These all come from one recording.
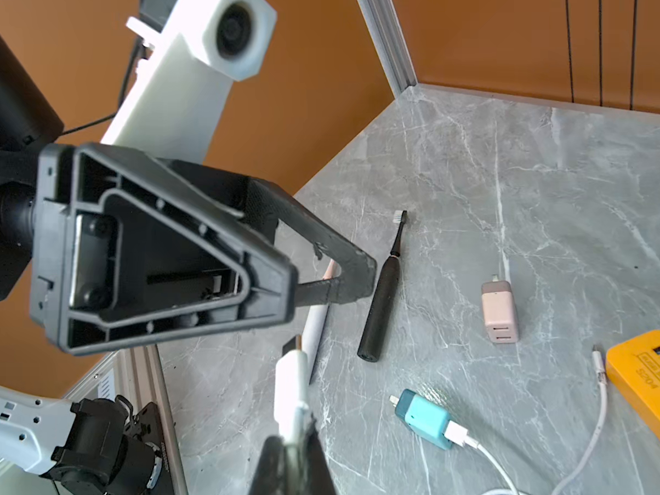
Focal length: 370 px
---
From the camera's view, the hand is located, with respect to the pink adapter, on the left.
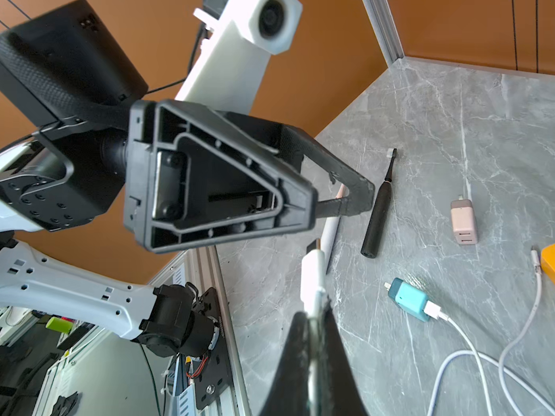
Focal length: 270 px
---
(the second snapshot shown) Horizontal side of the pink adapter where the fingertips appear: left
